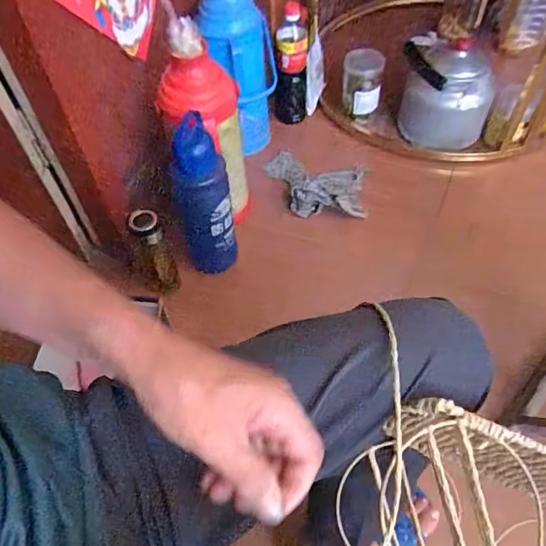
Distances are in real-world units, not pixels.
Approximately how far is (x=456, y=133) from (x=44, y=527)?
120.2 cm

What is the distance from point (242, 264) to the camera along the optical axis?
1189 millimetres

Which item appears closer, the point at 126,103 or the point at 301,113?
the point at 126,103

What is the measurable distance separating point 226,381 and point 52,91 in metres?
0.731

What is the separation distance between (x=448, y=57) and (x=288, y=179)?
0.441m

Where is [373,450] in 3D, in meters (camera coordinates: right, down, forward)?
(0.091, 0.162, 0.392)

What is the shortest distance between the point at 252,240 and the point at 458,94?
22.06 inches

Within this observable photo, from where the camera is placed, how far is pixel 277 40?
1178mm

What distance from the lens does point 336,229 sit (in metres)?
1.111

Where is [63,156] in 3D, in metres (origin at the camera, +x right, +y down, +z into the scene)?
(-0.387, -0.202, 0.894)

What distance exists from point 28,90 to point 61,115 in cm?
5.9

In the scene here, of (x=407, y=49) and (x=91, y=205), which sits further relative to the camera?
(x=407, y=49)

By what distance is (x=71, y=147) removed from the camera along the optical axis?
2.897ft

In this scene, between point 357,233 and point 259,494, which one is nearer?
point 259,494

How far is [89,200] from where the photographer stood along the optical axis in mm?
936

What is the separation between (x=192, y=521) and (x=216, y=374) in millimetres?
152

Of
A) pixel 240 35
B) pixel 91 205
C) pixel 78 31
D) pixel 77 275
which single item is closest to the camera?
pixel 77 275

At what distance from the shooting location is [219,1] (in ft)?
3.464

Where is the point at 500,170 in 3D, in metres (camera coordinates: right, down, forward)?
(0.544, -0.230, 1.167)

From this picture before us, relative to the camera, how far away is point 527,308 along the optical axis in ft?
3.139

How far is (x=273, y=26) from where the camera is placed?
3.931 feet

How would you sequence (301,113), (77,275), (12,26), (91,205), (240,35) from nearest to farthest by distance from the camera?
(77,275) < (12,26) < (91,205) < (240,35) < (301,113)

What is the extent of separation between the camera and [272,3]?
1.193m
